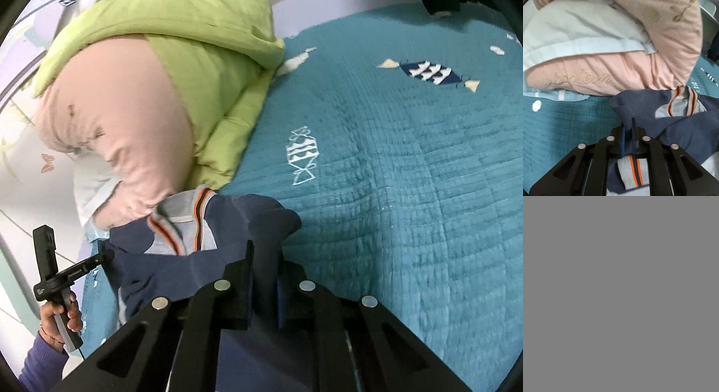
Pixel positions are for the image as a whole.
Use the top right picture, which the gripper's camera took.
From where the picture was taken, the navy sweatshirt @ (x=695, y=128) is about 6.4 in away.
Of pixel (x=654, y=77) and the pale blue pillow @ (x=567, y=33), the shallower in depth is the pale blue pillow @ (x=567, y=33).
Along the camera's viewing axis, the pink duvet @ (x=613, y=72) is 6.2 in out.
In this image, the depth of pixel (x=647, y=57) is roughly 6.1 in.
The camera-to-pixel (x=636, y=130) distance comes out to 3.7 in.
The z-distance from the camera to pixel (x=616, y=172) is 4.5 in.
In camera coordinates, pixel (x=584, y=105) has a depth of 8.3 in.
